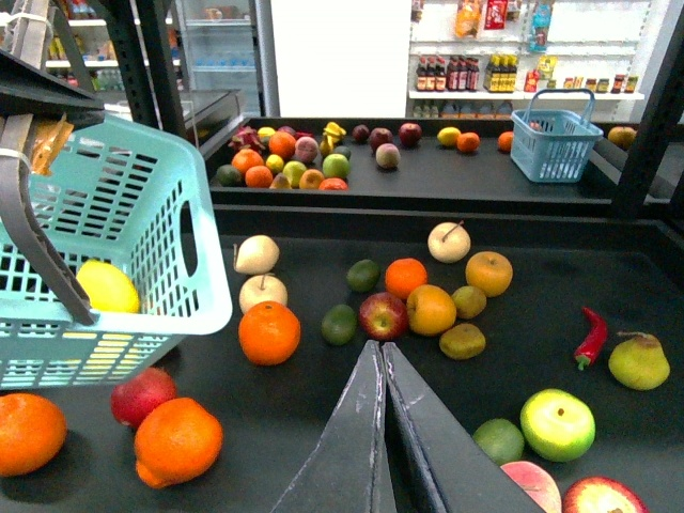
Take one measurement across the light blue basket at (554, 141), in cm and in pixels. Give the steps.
True span: about 24.8 cm
Edges: (514, 135), (602, 135)
Span in the image = 602 - 514 = 88 px
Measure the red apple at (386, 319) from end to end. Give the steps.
True span: about 8.1 cm
Edges: (366, 299), (401, 334)
Span in the image = sqrt((401 - 366)^2 + (334 - 299)^2) = 49 px
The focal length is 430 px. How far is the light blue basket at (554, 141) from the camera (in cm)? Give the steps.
Depth = focal length * true span / span in the image = 430 * 24.8 / 88 = 121.2 cm
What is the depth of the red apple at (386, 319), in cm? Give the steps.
Depth = focal length * true span / span in the image = 430 * 8.1 / 49 = 71.1 cm
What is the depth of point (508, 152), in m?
1.484
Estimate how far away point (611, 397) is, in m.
0.607
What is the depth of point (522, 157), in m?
1.311
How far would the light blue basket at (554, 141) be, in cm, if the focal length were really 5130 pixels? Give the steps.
Depth = focal length * true span / span in the image = 5130 * 24.8 / 88 = 1445.7 cm
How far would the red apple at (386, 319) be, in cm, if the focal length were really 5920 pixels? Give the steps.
Depth = focal length * true span / span in the image = 5920 * 8.1 / 49 = 978.6 cm
